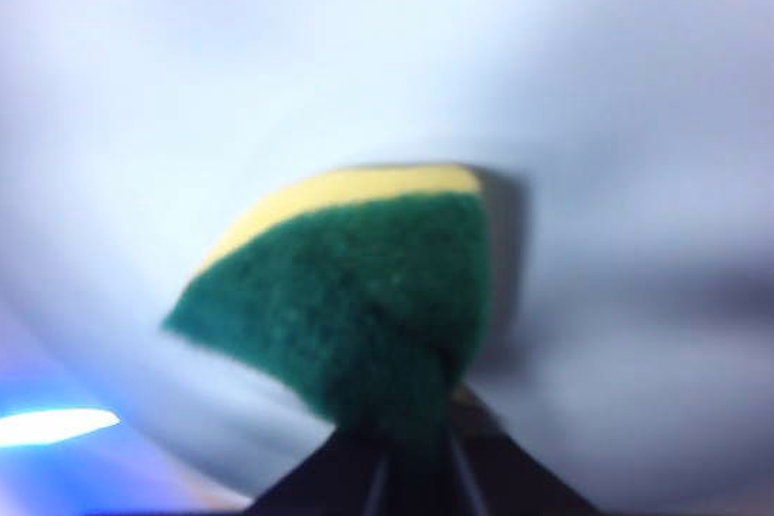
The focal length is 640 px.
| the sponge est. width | 5.4 cm |
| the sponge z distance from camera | 11.9 cm |
